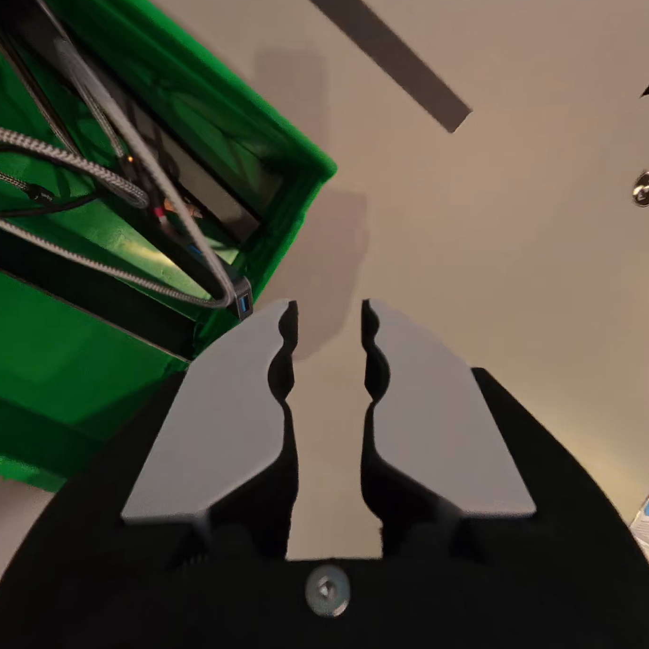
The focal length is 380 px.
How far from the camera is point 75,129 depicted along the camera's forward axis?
0.839ft

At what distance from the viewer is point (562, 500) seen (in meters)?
0.064

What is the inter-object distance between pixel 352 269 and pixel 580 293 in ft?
0.885

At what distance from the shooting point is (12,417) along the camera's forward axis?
29.2 centimetres

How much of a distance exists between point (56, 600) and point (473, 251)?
349 mm

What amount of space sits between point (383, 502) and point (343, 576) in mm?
23

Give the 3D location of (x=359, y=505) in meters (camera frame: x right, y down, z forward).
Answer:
(0.038, 0.193, 0.405)

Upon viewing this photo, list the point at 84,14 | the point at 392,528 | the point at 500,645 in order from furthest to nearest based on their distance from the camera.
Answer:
1. the point at 84,14
2. the point at 392,528
3. the point at 500,645

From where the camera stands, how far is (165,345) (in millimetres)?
241

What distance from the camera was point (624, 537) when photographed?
0.193 feet

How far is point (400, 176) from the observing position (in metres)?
0.307

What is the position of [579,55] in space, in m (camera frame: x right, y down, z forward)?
(0.207, -0.217, 0.302)

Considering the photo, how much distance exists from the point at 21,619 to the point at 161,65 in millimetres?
251

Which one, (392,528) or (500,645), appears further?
(392,528)

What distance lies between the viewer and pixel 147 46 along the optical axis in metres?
0.196

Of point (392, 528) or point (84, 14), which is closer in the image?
point (392, 528)

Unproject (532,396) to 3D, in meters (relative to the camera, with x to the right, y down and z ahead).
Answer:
(0.244, 0.084, 0.439)

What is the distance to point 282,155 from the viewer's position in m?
0.234

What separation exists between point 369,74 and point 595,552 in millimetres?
312

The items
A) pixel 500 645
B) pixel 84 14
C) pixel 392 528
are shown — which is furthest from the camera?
pixel 84 14

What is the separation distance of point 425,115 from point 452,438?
293 millimetres

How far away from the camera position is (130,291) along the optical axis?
27.5 centimetres

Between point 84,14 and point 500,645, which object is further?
point 84,14
